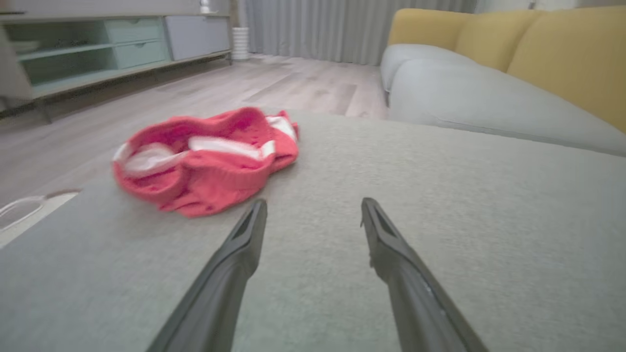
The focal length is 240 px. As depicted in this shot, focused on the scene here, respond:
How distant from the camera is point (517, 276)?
0.16 meters

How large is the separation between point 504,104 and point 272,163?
67.6cm

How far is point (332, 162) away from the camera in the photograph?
0.27 meters

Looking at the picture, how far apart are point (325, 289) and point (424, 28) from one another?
2.90m

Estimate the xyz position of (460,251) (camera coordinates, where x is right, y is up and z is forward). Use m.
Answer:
(0.112, -0.049, 0.178)

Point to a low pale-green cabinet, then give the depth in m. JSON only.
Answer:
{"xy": [97, 49], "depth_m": 1.436}

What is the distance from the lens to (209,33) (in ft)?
7.30

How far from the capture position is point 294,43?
11.111 ft

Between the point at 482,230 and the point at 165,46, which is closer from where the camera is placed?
the point at 482,230

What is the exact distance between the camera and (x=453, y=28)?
218.8 centimetres

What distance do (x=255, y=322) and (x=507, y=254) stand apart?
18.7 cm

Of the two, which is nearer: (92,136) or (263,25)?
(92,136)

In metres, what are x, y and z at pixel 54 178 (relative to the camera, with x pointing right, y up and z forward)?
(-0.972, 0.029, 0.848)

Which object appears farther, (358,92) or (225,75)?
(225,75)

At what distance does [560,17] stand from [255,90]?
1805mm

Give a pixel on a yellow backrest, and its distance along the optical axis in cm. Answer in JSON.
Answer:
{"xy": [563, 54], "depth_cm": 90.6}

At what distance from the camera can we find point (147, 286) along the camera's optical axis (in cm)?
15.2

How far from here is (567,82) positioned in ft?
2.82

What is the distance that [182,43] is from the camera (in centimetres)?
192.6
